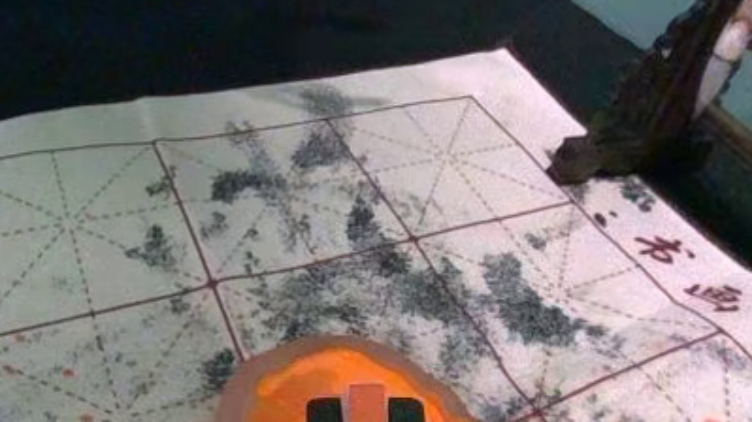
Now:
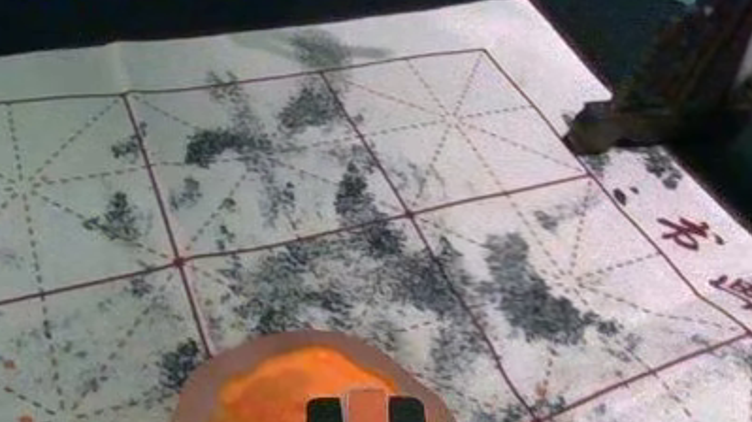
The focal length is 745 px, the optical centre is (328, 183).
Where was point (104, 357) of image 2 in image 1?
[151, 365]
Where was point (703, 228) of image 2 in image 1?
[676, 245]
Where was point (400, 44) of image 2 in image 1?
[396, 93]
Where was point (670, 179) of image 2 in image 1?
[644, 204]
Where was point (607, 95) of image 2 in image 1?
[583, 131]
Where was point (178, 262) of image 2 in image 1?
[211, 284]
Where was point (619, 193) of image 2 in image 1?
[599, 216]
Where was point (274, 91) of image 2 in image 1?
[286, 137]
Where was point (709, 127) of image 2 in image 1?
[676, 157]
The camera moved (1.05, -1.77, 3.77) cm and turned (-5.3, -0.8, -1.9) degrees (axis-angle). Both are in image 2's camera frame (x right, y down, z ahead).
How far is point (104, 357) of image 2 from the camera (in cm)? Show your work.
Match in image 1: (151, 365)
Lens distortion: small
With the camera's turn undone = (151, 365) rotated by (5.3, 0.8, 1.9) degrees = (160, 287)
Disparity in y = 287 − 357 = -70 px
Pixels from centre = 287 − 183 = 104 px
Depth = (focal length × move down − pixels from centre × move ahead) / disparity = (745 × (-1.77) − 104 × 3.77) / (-70) = (-1318.65 − 392.08) / (-70) = -1710.73 / (-70) = 24.4 cm
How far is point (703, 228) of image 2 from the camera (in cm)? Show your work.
Match in image 1: (676, 245)
Lens distortion: small
With the camera's turn undone = (676, 245) rotated by (5.3, 0.8, 1.9) degrees = (686, 188)
Disparity in y = 188 − 228 = -40 px
Pixels from centre = 188 − 183 = 5 px
Depth = (focal length × move down − pixels from centre × move ahead) / disparity = (745 × (-1.77) − 5 × 3.77) / (-40) = (-1318.65 − 18.85) / (-40) = -1337.5 / (-40) = 33.4 cm
